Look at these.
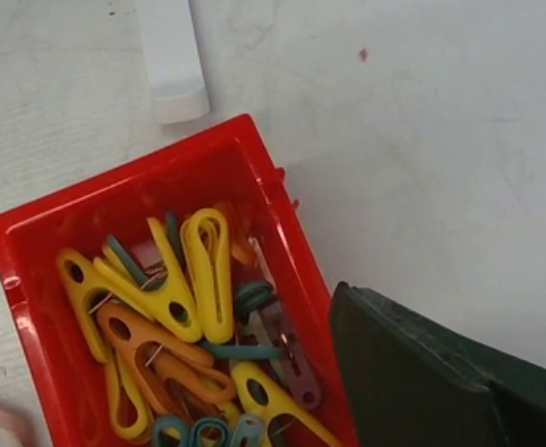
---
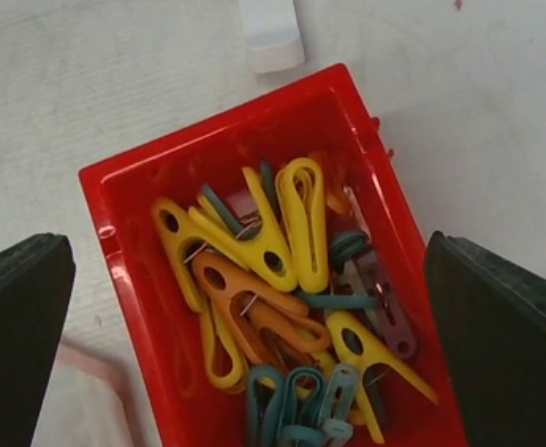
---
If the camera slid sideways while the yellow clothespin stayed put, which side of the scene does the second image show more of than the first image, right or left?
Left
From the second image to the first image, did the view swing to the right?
Yes
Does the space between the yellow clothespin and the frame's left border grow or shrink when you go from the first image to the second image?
Grow
